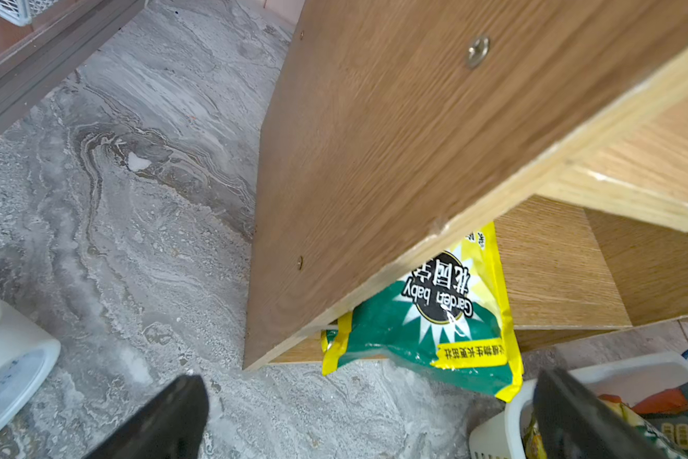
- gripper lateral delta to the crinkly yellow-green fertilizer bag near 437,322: Right by 0.036 meters
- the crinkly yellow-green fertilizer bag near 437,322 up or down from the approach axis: Down
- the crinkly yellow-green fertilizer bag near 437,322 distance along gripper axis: 0.076 meters
